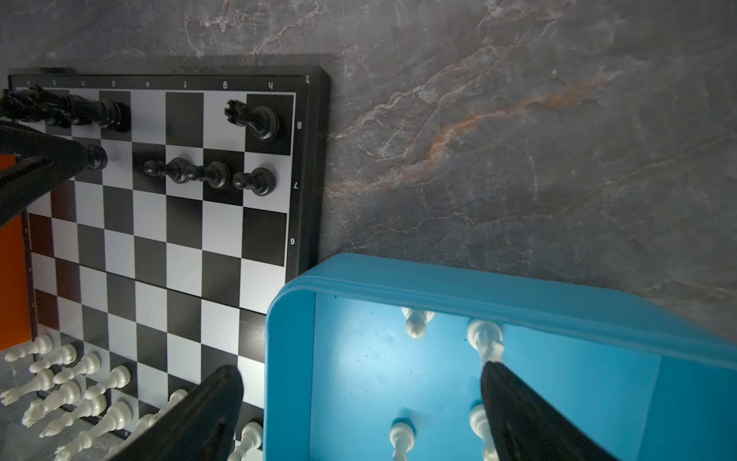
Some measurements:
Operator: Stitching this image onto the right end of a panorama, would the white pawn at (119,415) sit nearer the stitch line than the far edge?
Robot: Yes
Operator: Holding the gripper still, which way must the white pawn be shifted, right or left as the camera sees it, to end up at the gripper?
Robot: Right
